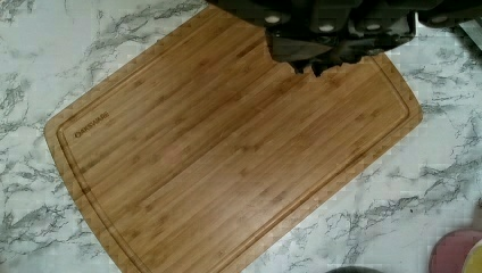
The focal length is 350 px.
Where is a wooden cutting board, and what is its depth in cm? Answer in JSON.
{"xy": [227, 141], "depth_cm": 43.6}
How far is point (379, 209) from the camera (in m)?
0.427
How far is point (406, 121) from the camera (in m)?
0.443
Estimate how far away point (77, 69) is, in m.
0.483
